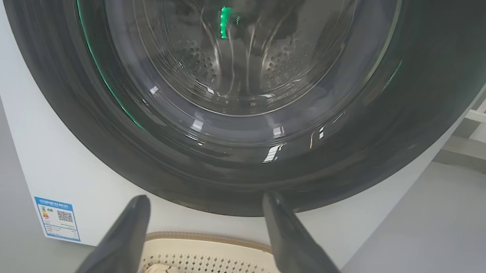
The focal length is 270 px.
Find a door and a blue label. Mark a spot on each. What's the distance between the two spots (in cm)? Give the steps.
Door: at (408, 99), depth ≈ 27.7 cm
Blue label: at (57, 219), depth ≈ 48.0 cm
Difference in the image plane ≈ 52.0 cm
Depth difference = 48.0 - 27.7 = 20.3 cm
Straight-line distance = √(difference in the image plane² + depth difference²) = √(52.0² + 20.3²) = 55.8 cm
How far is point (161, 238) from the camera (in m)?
0.44
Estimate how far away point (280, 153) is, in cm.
34.7
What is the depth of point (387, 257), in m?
0.70
